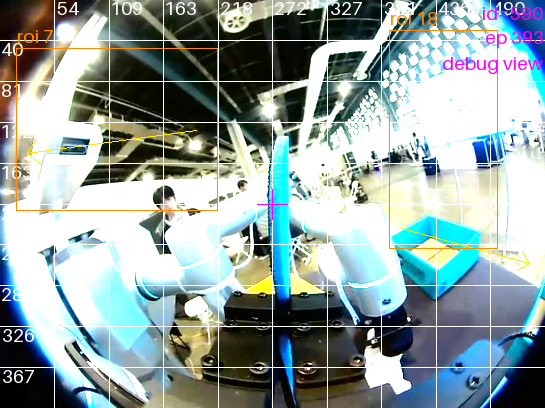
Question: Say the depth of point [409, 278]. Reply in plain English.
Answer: Point [409, 278] sits about 0.59 meters away.

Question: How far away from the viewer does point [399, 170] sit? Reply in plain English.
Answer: Roughly 6.14 meters.

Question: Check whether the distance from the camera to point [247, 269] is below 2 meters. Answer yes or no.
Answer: no

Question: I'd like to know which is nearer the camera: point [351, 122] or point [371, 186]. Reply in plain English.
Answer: point [371, 186]

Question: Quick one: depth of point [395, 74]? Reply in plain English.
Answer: I'd estimate 4.64 meters.

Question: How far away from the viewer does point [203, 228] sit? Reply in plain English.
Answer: Looks like 0.36 meters.

